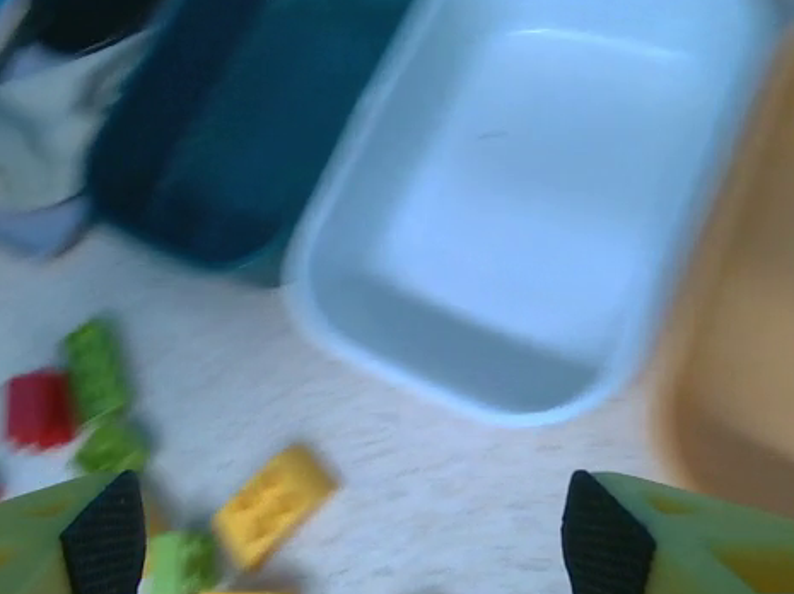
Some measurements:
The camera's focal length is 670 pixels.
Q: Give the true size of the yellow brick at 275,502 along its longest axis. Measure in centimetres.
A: 6.2 centimeters
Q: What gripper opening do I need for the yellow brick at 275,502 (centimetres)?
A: 3.3 centimeters
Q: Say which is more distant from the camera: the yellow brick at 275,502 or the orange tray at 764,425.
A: The yellow brick
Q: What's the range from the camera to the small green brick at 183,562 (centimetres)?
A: 32.8 centimeters
